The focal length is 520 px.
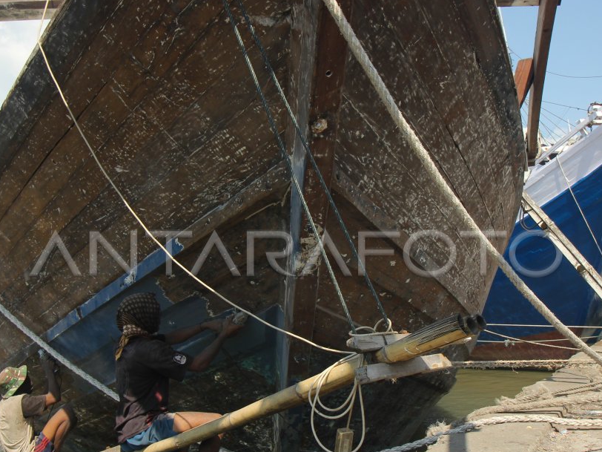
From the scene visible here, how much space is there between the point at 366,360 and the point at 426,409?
2.31 meters

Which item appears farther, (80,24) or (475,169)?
(475,169)

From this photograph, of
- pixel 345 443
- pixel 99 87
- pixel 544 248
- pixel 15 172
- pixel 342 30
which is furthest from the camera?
pixel 544 248

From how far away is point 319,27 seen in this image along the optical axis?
200 centimetres

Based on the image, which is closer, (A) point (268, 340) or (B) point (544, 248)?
(A) point (268, 340)

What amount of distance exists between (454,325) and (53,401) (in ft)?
9.44

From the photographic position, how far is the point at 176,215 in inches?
106

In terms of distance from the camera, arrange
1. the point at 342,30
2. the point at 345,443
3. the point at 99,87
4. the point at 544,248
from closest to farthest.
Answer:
the point at 342,30 → the point at 345,443 → the point at 99,87 → the point at 544,248

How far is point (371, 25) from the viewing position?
2170mm

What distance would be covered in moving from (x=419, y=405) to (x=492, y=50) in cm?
255

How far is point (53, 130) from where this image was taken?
276cm

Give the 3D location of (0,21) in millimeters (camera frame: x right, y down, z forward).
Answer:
(-1873, -1270, 3272)

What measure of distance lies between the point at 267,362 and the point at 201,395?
0.54 m

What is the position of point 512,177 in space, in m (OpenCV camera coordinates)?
(1.65, -0.37, 4.06)

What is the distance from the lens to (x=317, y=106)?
7.08ft

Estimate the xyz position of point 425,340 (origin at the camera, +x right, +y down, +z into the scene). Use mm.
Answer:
(454, 416, 1863)

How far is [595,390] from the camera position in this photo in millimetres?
4849

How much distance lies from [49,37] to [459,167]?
2256 millimetres

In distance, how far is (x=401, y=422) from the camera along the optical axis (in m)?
3.78

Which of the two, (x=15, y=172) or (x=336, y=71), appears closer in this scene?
(x=336, y=71)

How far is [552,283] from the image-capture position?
1132cm

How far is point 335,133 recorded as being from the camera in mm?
2233

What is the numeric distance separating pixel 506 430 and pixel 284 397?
6.88 feet
